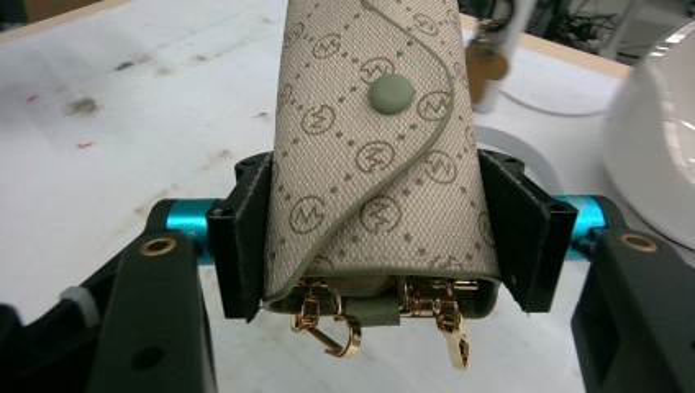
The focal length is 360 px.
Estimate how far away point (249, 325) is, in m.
0.182
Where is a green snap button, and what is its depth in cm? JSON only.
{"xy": [392, 90], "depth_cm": 9.0}
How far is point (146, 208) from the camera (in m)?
0.231
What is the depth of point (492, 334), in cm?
17.7
